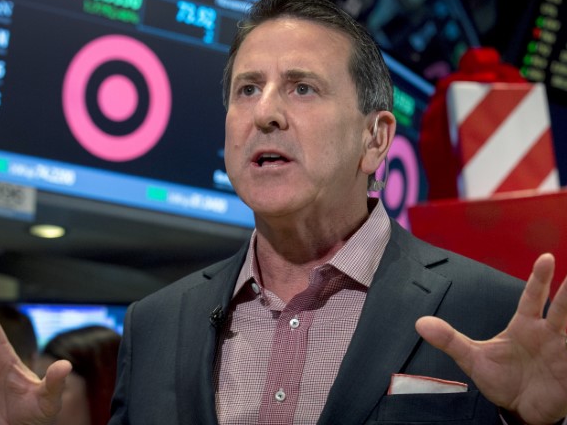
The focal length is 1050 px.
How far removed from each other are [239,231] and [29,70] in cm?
96

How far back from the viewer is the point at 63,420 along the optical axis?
3530 millimetres

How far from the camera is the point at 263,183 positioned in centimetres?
206

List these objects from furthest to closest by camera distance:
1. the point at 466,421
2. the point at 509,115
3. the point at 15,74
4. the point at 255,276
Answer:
the point at 15,74, the point at 509,115, the point at 255,276, the point at 466,421

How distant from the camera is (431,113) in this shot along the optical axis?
2.90m

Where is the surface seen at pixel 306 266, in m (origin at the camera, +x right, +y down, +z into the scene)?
(0.05, 0.11, 2.15)

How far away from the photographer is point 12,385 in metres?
1.89

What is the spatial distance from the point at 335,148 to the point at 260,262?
11.5 inches

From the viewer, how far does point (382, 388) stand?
182 cm

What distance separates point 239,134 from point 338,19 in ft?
1.13

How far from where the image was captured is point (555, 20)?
5.29m

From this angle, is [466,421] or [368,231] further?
[368,231]

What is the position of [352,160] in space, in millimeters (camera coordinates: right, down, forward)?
(143, -108, 2181)

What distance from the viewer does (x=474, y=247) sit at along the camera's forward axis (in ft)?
8.51

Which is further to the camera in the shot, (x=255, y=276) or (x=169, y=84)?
(x=169, y=84)

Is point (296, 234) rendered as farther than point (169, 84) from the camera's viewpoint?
No

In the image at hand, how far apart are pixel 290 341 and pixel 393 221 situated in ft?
1.28

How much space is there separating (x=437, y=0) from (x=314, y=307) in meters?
3.69

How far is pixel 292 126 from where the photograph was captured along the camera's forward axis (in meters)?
2.09

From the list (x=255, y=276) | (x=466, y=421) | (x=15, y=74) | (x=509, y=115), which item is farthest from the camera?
(x=15, y=74)

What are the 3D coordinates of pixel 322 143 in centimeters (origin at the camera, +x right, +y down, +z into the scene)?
(8, -14, 210)

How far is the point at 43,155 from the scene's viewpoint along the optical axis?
360 cm

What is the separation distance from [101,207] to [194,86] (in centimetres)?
58
